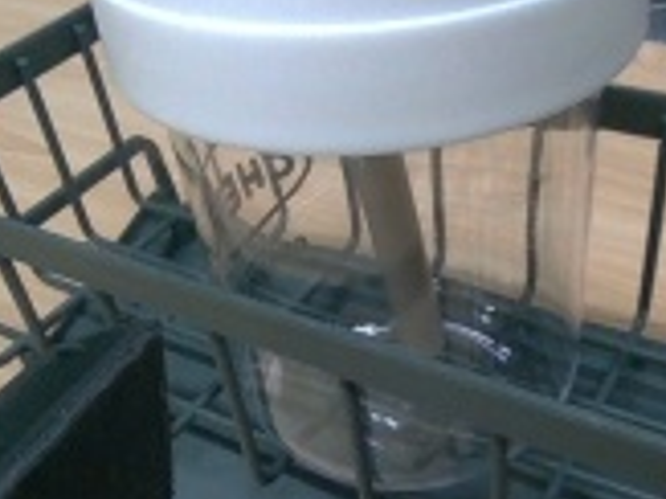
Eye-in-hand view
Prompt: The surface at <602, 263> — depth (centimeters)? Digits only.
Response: 29.2

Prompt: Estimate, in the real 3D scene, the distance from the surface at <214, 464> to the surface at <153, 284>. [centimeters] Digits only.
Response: 7.6

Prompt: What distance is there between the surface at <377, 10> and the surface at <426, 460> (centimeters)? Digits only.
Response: 8.9

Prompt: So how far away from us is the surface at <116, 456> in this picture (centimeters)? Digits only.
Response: 8.1

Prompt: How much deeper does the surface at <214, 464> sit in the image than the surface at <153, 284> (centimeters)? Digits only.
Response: 6.0

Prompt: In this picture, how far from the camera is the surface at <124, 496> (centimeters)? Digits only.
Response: 8.2

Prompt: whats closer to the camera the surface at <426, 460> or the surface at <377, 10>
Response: surface at <377, 10>

